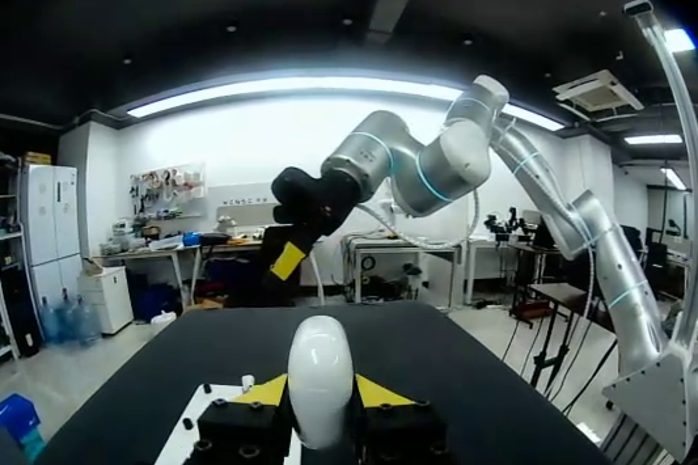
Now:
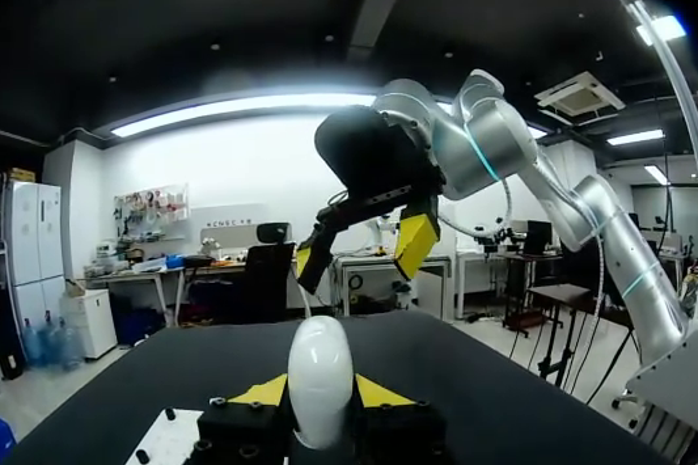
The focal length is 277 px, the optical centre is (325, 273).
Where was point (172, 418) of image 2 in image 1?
[208, 394]
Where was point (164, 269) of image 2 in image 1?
[181, 246]
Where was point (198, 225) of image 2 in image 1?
[214, 204]
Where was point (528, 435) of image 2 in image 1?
[493, 424]
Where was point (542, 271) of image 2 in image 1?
[552, 264]
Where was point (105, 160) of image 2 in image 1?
[121, 139]
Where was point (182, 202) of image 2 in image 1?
[199, 180]
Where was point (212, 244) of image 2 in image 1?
[228, 222]
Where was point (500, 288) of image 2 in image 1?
[510, 277]
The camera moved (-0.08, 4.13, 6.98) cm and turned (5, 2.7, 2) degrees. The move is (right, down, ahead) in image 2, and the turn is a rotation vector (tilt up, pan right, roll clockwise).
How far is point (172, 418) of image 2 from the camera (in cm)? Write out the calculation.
In image 1: (208, 394)
Lens distortion: too large to triangulate
Depth by eye ≈ 25.1 cm
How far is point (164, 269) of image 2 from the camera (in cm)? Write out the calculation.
In image 1: (181, 246)
Lens distortion: too large to triangulate
Depth by eye ≈ 244.1 cm
